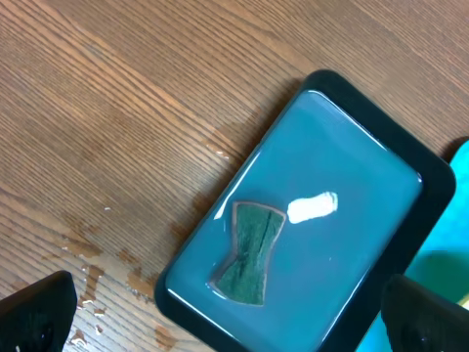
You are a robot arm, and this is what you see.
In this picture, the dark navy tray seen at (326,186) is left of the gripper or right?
right

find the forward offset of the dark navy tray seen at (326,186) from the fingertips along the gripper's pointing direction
22.2 cm

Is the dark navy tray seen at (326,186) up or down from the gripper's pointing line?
down

